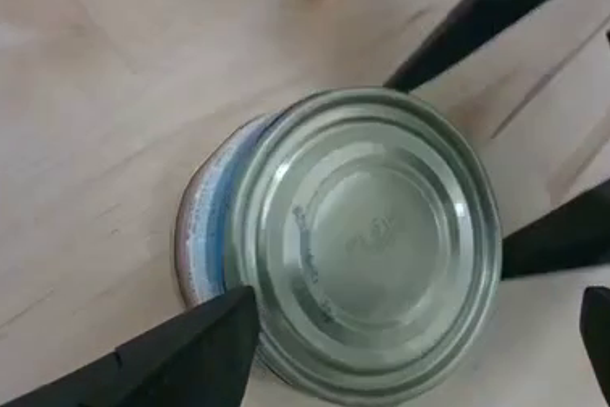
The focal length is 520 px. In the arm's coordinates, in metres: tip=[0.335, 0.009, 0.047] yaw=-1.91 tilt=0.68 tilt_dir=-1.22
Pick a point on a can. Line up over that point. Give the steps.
Can: at (355, 243)
Going straight down, the gripper lands at: (375, 299)
Gap right in the picture ≈ -0.006 m
Gap up in the picture ≈ 0.013 m
Picture right, in the arm's axes = (cos(yaw), sin(yaw)) = (cos(-1.91), sin(-1.91)) = (-0.333, -0.943)
Picture up, in the arm's axes = (-sin(yaw), cos(yaw)) = (0.943, -0.333)
Move = gap right · picture right + gap up · picture up = -0.006 · (-0.333, -0.943) + 0.013 · (0.943, -0.333) = (0.014, 0.001) m
New position = tip + move = (0.335, 0.009) + (0.014, 0.001) = (0.349, 0.010) m
Distance to move = √(0.014² + 0.001²) = 0.014 m
Lined up before the move (within 0.02 m)? 0.014 < 0.02, so yes
